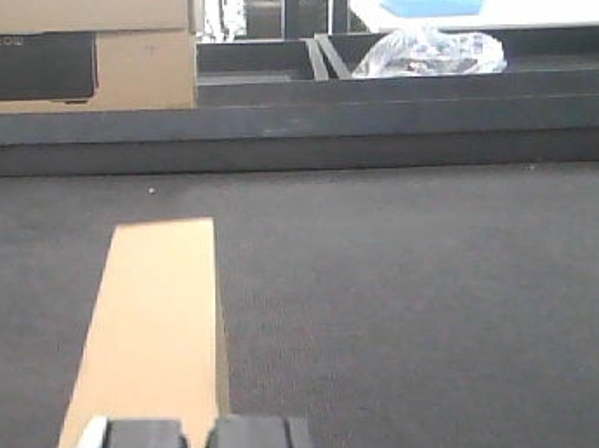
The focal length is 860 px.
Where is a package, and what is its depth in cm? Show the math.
Position in the image: (412, 51)
Edge pixels: (366, 54), (503, 49)
Apparent span = sqrt((503 - 366)^2 + (54 - 49)^2) = 137 px
True span ≈ 26.4 cm
Distance from the camera = focal length * true span / apparent span = 860 * 26.4 / 137 = 165.7 cm
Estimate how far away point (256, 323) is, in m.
0.667
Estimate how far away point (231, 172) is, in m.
1.011
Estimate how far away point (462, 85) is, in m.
1.201
